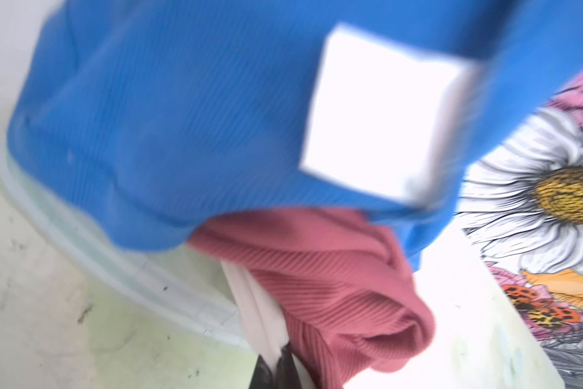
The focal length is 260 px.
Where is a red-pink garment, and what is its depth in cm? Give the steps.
Location: (377, 321)
Opposite edges: (288, 332), (402, 253)
Size in pixels = sqrt((402 - 288)**2 + (332 - 253)**2) = 139 px
True size ~ 5.0 cm
Distance = focal length * true size / size in pixels = 260 * 5.0 / 139 = 9.4 cm
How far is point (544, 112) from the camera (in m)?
0.281
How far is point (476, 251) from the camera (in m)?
0.459
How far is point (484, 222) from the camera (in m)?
0.409
